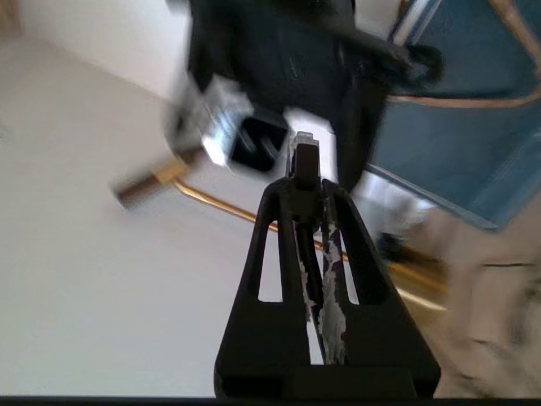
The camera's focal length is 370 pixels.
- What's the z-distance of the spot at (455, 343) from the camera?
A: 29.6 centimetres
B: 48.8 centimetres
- B: 48.8 centimetres
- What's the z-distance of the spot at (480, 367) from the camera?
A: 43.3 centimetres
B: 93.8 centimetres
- A: 43.3 centimetres
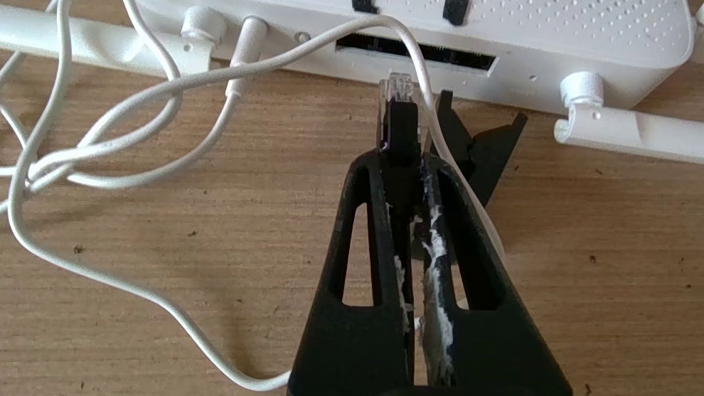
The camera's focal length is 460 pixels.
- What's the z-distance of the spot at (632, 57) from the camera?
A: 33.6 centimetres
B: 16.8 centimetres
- B: 16.8 centimetres
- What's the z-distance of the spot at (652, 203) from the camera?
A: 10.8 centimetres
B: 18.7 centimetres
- B: 18.7 centimetres
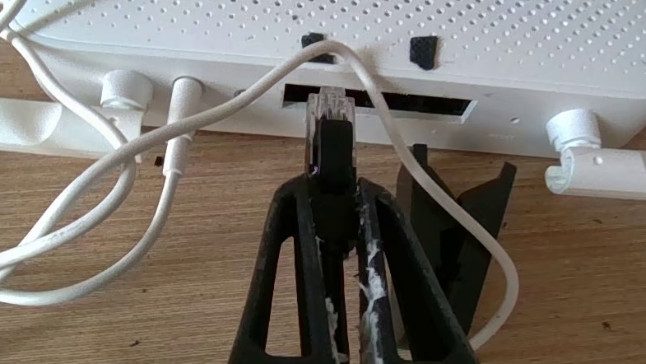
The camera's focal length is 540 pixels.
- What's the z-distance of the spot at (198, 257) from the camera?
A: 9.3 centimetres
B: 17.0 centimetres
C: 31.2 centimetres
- B: 17.0 centimetres
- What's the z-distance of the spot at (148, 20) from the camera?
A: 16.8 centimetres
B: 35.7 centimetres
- A: 16.8 centimetres
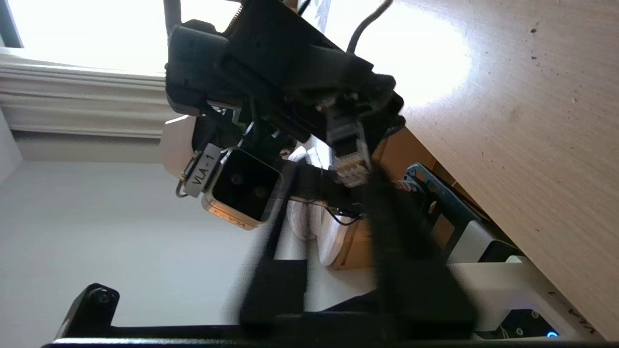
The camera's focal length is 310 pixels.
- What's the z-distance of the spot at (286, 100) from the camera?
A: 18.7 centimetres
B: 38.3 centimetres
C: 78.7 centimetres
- A: 18.7 centimetres
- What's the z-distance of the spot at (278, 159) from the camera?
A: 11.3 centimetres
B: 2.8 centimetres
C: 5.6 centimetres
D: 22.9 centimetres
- D: 22.9 centimetres
